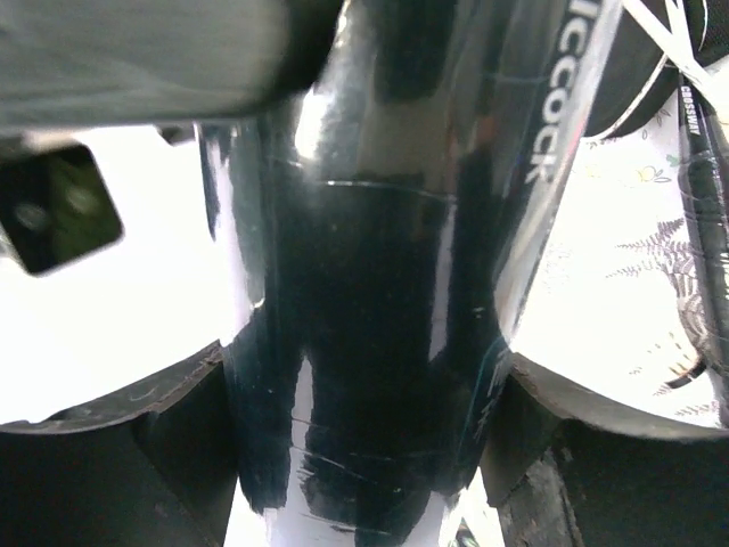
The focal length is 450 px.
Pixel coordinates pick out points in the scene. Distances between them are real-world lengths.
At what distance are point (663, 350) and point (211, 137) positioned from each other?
13.33 inches

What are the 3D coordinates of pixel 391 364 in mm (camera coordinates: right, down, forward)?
(4, 14, 70)

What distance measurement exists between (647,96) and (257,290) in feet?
0.966

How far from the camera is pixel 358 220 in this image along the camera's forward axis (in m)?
0.059

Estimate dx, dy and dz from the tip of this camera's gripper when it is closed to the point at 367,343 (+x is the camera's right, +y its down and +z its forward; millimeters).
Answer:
(2, -9, -81)

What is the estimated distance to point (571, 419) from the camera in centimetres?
7.4

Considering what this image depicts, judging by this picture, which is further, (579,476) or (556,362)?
(556,362)

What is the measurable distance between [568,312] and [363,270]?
34.5 centimetres

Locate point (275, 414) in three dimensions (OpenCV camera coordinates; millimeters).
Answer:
(-17, 25, 81)

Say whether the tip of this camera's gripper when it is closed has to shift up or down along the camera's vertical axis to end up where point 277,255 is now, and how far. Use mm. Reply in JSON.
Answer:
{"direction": "up", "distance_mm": 22}

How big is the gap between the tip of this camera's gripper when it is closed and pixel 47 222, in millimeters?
116

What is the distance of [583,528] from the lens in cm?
7.0

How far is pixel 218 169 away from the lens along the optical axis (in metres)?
0.065

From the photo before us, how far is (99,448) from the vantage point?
0.203 ft

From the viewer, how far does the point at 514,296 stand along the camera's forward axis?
7.3 cm

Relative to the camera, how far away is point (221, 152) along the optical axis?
62mm

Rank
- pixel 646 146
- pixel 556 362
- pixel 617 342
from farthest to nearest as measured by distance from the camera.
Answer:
pixel 556 362
pixel 617 342
pixel 646 146

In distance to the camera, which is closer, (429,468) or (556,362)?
(429,468)

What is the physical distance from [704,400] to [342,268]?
329 millimetres

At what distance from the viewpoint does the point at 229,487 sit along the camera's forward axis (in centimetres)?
11.8

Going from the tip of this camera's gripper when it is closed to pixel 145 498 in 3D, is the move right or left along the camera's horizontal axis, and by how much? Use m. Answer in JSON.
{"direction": "left", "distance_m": 0.036}

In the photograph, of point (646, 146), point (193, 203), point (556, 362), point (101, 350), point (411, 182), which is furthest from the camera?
point (193, 203)

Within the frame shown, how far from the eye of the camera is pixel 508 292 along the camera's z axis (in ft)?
0.233

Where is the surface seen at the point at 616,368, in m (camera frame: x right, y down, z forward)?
(0.191, 0.069, 0.336)

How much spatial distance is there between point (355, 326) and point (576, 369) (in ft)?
1.167

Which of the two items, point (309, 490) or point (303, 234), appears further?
point (309, 490)
